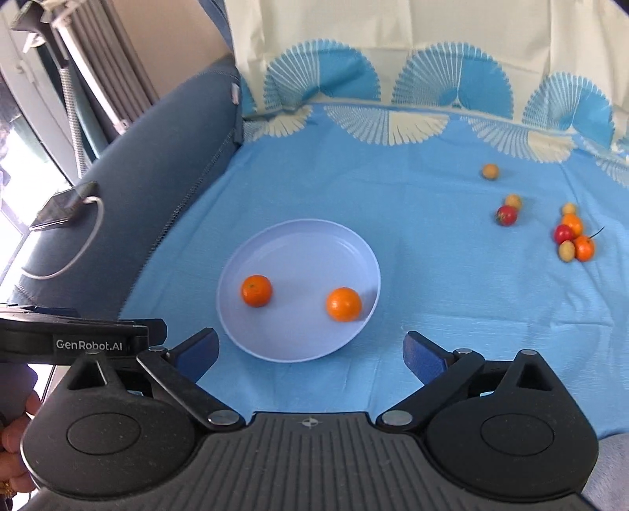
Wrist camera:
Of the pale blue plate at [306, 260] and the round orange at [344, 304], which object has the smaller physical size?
The round orange.

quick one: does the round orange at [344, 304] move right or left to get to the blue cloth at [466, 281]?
Right.

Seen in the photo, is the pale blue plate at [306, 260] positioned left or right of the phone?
Right.

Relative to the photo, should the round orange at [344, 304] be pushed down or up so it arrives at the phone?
Up.

